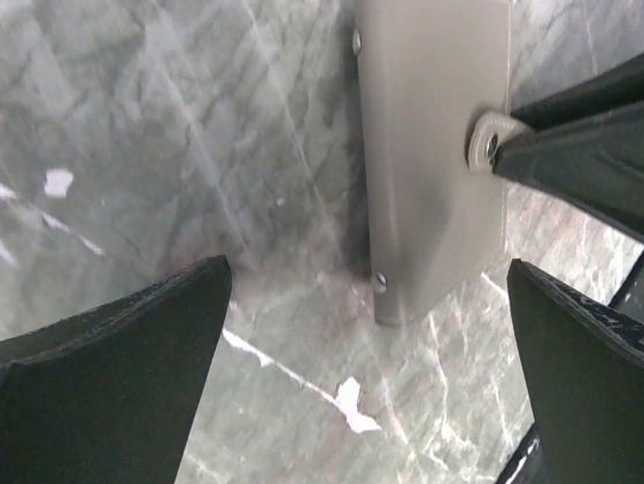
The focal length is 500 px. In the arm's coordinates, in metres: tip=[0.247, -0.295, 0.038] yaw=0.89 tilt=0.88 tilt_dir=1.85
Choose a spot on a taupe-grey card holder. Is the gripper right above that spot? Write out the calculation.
Taupe-grey card holder: pixel (432, 24)
Going straight down, the gripper lands at: (321, 247)
Error right in the image: about 0.027 m
Error up in the image: about 0.073 m
Image right, in the arm's axes = (cos(yaw), sin(yaw)) = (cos(0.89), sin(0.89)) = (0.629, 0.777)
Image up, in the arm's axes = (-sin(yaw), cos(yaw)) = (-0.777, 0.629)
Move = error right * image right + error up * image up = 0.027 * (0.629, 0.777) + 0.073 * (-0.777, 0.629) = (-0.040, 0.067) m
Goal = tip + move = (0.247, -0.295) + (-0.040, 0.067) = (0.207, -0.228) m
Length of the move = sqrt((-0.040)^2 + 0.067^2) = 0.078 m
Lined up (within 0.02 m)? 0.078 >= 0.02, so no
